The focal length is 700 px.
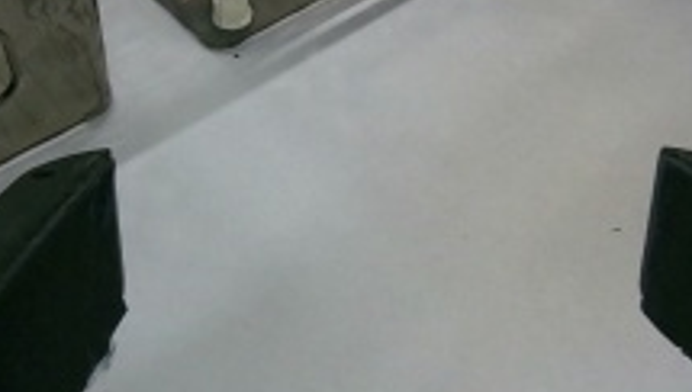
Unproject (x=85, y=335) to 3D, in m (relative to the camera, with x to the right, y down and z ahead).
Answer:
(-0.031, 0.017, 0.085)

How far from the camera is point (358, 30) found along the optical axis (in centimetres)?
30.1

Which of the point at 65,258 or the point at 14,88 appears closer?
the point at 65,258

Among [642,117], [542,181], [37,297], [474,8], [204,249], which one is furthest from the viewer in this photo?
[474,8]

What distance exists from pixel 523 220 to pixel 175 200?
12.5cm

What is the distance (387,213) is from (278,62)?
8.1 cm

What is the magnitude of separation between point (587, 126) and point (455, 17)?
0.252 ft

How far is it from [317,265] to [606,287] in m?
0.101

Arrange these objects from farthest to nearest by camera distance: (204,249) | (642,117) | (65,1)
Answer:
(642,117), (204,249), (65,1)

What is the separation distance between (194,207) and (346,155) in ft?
0.196

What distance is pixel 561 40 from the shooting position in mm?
317

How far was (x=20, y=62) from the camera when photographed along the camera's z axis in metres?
0.209

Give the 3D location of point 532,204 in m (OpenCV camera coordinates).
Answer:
(0.069, 0.003, 0.263)

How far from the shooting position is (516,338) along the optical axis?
0.763ft

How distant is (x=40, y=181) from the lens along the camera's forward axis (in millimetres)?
87

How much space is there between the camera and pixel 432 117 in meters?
0.279

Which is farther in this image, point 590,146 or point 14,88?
point 590,146

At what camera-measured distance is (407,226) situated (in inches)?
9.84

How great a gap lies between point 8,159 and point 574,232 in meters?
0.202

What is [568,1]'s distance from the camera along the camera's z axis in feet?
1.094

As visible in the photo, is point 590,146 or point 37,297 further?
point 590,146

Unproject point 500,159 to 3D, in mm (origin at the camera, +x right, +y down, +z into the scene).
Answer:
(60, -15, 273)

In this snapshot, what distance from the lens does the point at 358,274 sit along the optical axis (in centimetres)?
23.6
